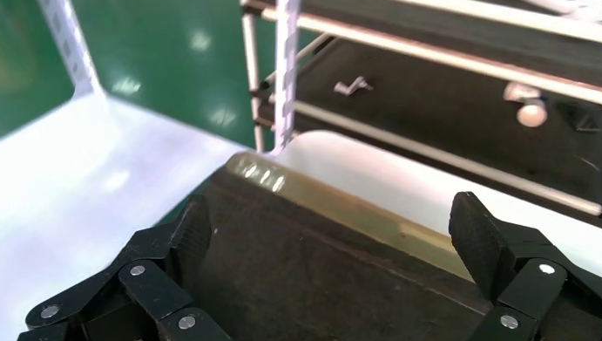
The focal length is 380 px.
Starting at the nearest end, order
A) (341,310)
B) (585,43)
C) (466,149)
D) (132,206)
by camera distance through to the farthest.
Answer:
1. (341,310)
2. (132,206)
3. (585,43)
4. (466,149)

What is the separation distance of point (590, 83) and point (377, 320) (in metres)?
0.719

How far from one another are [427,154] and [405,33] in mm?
319

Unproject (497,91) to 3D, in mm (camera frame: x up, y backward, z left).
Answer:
(282, -1343, -701)

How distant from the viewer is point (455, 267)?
14.43 inches

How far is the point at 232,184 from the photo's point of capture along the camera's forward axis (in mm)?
430

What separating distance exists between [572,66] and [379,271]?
68.1 centimetres

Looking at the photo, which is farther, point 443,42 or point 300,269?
point 443,42

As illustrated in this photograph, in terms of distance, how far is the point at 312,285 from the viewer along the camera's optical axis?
1.147ft

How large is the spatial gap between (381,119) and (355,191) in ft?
2.374

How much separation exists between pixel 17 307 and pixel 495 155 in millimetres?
1129

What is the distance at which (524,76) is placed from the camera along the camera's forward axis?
768 millimetres

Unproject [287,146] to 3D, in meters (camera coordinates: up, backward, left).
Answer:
(0.033, -0.542, 0.019)

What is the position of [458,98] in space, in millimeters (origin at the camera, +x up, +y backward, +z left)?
(246, -1292, -538)

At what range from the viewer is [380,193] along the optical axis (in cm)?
48.3

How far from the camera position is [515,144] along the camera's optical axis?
1145 mm

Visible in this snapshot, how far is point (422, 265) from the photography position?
0.366 metres

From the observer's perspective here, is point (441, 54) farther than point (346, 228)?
Yes

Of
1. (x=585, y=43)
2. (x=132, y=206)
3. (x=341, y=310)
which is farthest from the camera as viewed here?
(x=585, y=43)

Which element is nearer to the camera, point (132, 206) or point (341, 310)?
point (341, 310)

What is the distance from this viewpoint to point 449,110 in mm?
1238

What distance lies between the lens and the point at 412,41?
0.843 m

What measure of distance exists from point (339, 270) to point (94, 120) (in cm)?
50.7
